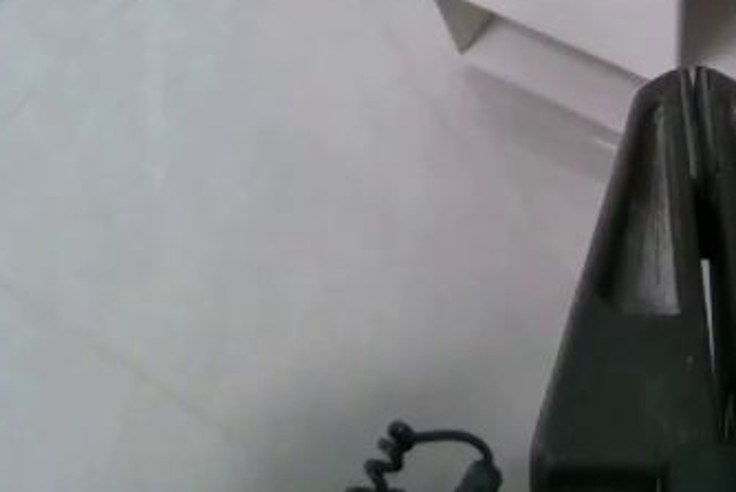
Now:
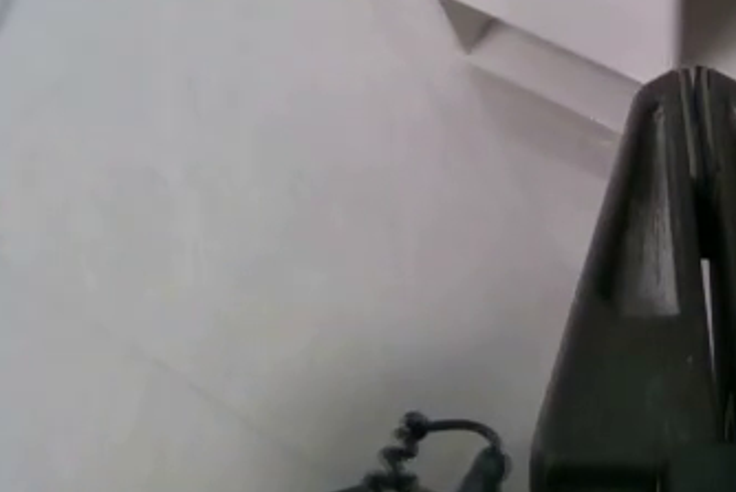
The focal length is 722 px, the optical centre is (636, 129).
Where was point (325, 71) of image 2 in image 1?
[315, 72]
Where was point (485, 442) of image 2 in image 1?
[477, 454]
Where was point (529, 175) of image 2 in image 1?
[527, 177]
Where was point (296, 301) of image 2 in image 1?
[284, 309]
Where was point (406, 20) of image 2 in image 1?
[400, 20]
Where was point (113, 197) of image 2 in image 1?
[95, 203]
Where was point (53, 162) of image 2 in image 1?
[35, 167]
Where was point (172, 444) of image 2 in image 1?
[153, 460]
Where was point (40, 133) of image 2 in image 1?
[22, 138]
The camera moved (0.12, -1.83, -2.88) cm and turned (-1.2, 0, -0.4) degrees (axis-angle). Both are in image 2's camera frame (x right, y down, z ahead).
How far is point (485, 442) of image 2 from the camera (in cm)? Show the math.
Match in image 1: (477, 454)
Lens distortion: small
Corrected for the turn = (477, 454) rotated by (1.2, 0, 0.4) degrees = (476, 435)
Parallax in x = 476 - 485 = -9 px, too small to triangulate
Depth ≈ 74.1 cm
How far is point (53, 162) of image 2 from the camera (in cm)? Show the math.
Match in image 1: (35, 167)
Lens distortion: small
Corrected for the turn = (35, 167) rotated by (1.2, 0, 0.4) degrees = (35, 148)
Parallax in x = 35 - 53 = -18 px
Pixels from centre = 35 - 636 = -601 px
Depth = (focal length · move right - pixels from centre · move ahead) / parallax = (722 · 0.12 - (-601) · (-2.88)) / (-18) = (86.64 - 1730.88) / (-18) = -1644.24 / (-18) = 91.3 cm
